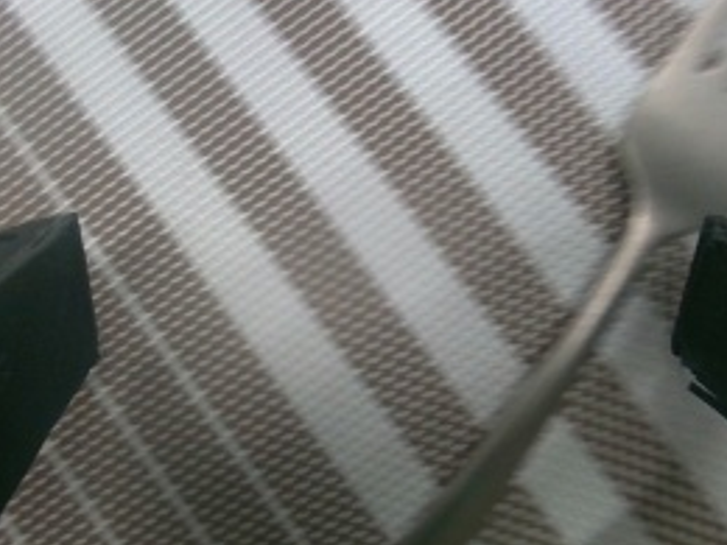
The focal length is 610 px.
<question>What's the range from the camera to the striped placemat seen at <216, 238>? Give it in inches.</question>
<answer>3.9 inches</answer>
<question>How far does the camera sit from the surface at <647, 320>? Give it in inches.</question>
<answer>3.9 inches</answer>
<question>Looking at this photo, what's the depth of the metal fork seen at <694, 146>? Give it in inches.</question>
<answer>3.9 inches</answer>
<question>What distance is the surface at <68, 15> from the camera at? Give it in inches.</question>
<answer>4.0 inches</answer>
